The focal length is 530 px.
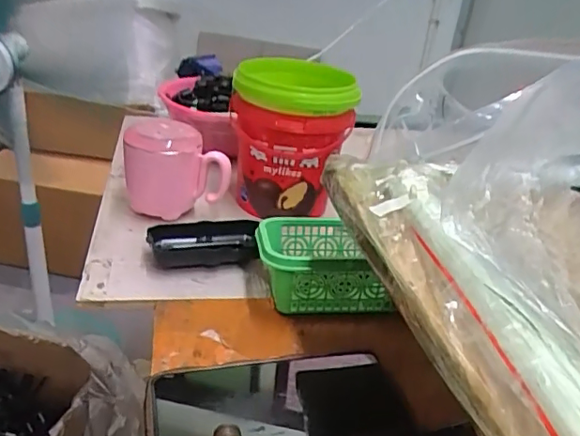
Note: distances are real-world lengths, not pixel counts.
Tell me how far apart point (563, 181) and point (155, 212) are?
392 mm

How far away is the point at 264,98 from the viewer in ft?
1.75

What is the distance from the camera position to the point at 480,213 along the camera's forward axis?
10.99 inches

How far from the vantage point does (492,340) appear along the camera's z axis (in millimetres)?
209

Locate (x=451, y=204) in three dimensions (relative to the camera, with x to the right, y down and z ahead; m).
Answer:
(0.079, -0.007, 0.257)

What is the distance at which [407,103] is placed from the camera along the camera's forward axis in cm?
56.9

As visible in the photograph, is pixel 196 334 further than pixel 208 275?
No

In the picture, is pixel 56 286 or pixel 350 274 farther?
pixel 56 286

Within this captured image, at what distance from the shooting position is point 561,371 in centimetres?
18.5

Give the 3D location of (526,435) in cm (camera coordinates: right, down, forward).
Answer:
(7.8, 7.2, 17.6)

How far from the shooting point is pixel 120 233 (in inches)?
21.39

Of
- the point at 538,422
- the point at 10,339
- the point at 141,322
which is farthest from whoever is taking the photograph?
the point at 141,322

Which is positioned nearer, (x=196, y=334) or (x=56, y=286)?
(x=196, y=334)

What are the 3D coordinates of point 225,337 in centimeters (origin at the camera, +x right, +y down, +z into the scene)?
(-5.0, 9.4, 41.5)

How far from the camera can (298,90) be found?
20.93 inches

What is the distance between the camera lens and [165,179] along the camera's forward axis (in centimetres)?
54.5

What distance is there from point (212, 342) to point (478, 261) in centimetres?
23.3

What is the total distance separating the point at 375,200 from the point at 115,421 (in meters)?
0.48

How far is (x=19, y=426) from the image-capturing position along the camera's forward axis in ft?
2.45

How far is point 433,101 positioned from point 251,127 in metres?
0.20

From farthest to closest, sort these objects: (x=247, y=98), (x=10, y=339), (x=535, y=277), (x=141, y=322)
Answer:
(x=141, y=322), (x=10, y=339), (x=247, y=98), (x=535, y=277)

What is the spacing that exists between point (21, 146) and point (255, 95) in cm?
71.6
